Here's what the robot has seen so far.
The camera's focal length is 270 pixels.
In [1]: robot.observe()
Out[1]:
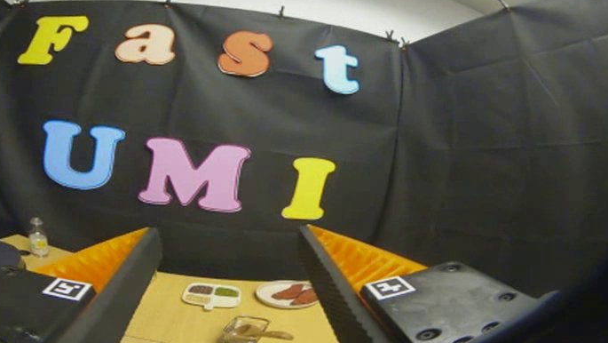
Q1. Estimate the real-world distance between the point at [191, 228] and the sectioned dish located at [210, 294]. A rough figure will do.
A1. 11 inches

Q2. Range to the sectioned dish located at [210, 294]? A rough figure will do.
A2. 29 inches

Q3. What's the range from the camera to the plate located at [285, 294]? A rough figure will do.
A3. 31 inches

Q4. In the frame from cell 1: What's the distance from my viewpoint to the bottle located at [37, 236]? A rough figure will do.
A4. 19 inches

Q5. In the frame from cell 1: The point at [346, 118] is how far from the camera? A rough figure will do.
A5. 39 inches

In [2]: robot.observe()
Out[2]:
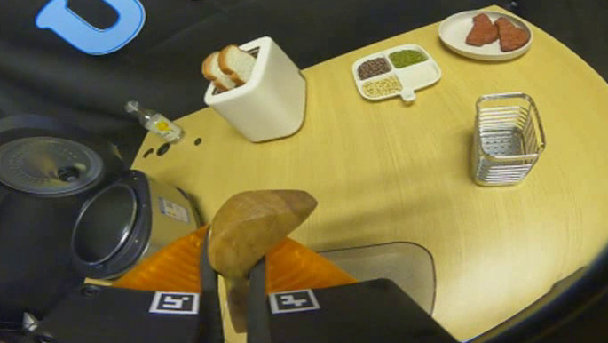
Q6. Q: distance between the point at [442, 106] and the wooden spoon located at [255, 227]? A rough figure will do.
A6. 16 inches

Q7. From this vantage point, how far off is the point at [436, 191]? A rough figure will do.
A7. 13 inches

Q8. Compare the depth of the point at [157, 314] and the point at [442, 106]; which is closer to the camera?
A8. the point at [157, 314]

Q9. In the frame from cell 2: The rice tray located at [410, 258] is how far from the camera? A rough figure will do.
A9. 11 inches

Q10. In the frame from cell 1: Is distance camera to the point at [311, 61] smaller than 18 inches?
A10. no

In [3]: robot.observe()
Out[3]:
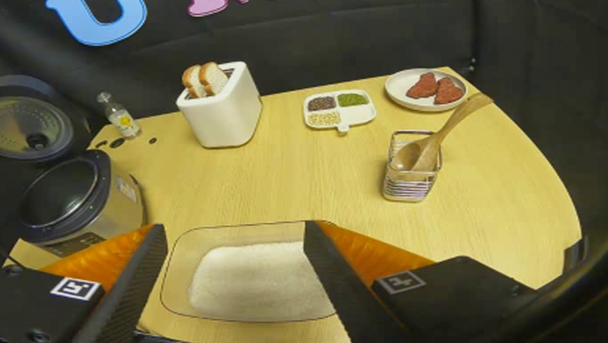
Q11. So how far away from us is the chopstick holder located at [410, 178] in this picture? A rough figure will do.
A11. 14 inches

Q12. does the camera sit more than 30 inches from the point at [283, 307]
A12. no

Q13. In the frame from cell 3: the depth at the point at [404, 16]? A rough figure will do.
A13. 25 inches

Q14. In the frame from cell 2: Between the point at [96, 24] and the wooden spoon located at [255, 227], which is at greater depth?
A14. the point at [96, 24]

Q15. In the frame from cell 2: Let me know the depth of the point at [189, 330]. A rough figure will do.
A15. 2 inches

